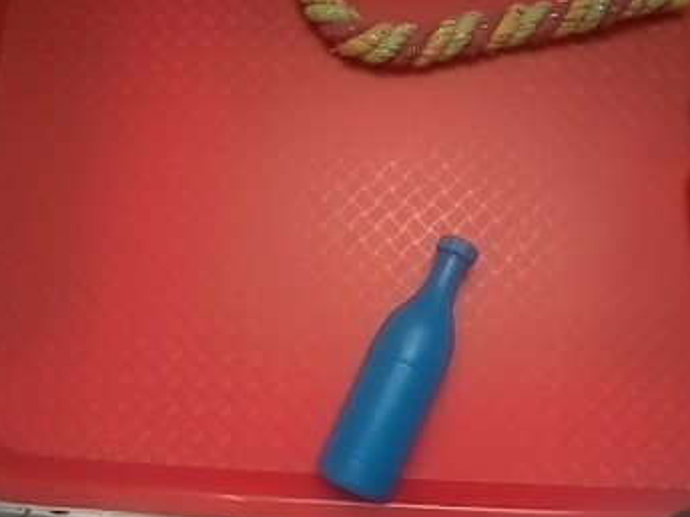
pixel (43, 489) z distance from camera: 27.6cm
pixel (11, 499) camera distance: 27.8cm
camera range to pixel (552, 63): 30.6cm
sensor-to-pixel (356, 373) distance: 28.6cm
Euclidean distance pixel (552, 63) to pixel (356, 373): 16.7cm
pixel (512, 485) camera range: 27.2cm
